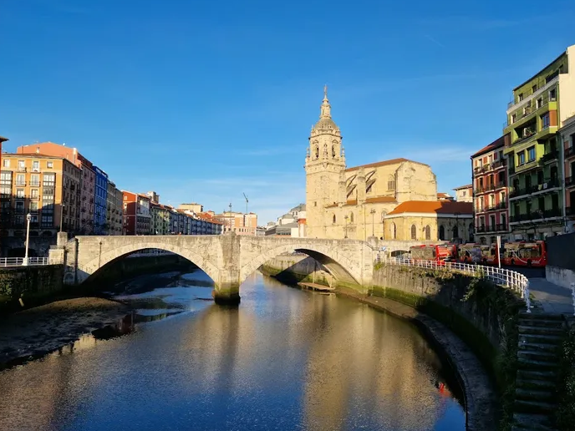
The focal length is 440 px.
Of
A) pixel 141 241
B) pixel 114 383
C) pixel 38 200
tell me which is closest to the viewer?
pixel 114 383

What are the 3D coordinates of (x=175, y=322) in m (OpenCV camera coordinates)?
(-8.93, 8.59, 34.96)

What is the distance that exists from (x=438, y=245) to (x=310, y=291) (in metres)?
18.0

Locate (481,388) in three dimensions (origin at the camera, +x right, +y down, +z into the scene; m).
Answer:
(7.73, 6.91, 17.50)

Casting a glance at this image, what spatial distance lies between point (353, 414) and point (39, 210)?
57.8 m

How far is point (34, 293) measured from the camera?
3816cm

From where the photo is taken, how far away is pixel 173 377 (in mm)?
21667

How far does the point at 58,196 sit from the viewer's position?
61832 millimetres

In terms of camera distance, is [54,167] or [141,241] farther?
[54,167]

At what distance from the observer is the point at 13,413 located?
1670 cm

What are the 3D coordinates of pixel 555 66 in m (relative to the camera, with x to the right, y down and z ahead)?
(24.45, -13.61, 40.13)

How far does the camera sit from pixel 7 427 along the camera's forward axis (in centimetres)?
1558

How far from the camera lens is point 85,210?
74168mm

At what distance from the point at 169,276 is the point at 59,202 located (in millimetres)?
23695

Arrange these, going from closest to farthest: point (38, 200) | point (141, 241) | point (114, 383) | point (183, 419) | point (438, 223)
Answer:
point (183, 419), point (114, 383), point (141, 241), point (38, 200), point (438, 223)

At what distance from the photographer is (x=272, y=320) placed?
36851mm

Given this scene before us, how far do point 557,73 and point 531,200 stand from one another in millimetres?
11872

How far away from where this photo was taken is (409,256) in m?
56.9

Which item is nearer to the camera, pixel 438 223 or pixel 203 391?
pixel 203 391

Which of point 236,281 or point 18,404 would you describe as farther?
point 236,281

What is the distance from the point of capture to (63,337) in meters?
28.8

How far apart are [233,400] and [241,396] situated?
60 cm

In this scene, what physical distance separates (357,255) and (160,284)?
29545mm
